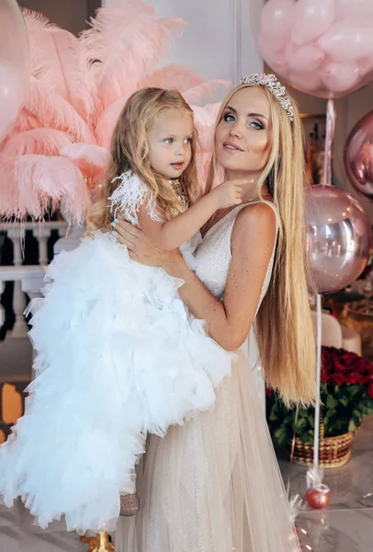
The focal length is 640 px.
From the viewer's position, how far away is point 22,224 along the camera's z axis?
201 cm

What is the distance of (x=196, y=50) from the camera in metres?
2.58

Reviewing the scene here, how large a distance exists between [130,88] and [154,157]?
71 centimetres

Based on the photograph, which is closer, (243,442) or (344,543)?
(243,442)

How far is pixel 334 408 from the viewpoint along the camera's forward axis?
3.14m

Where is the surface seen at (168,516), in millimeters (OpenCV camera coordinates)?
(-47, 625, 1672)

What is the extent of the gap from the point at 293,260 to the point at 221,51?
119 centimetres

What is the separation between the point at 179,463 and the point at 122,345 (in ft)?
1.21

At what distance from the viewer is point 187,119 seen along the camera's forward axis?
5.60 ft

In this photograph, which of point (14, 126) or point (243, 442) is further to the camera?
point (14, 126)

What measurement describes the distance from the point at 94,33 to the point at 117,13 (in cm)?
12

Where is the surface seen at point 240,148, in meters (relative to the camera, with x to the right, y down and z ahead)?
(0.14, -0.34, 1.71)

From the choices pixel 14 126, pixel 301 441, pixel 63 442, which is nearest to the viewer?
pixel 63 442

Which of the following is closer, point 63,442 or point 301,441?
point 63,442

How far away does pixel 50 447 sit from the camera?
157 centimetres

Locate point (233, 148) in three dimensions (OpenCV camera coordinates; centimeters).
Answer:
(13, -34, 172)

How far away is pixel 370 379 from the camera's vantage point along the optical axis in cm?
318

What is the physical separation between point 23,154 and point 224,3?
3.45ft

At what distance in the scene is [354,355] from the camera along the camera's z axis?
336 centimetres

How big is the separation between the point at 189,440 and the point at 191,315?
0.33m

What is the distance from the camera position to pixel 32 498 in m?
1.61

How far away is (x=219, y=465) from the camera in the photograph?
1700mm

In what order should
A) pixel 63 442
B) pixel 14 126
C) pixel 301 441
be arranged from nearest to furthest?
1. pixel 63 442
2. pixel 14 126
3. pixel 301 441
